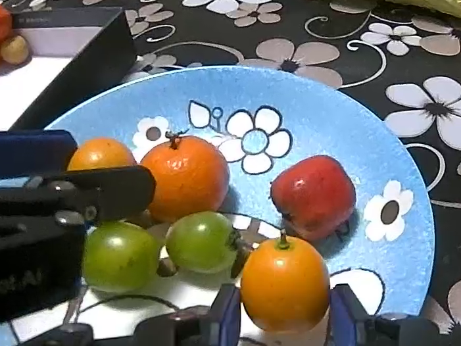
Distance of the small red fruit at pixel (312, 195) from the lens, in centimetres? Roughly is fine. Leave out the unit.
20
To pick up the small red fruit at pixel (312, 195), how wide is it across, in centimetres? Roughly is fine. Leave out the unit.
3
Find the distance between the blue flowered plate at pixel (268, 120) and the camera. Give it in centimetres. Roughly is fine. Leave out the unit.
26
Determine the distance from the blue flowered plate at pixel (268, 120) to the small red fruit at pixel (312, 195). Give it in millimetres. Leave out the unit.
73
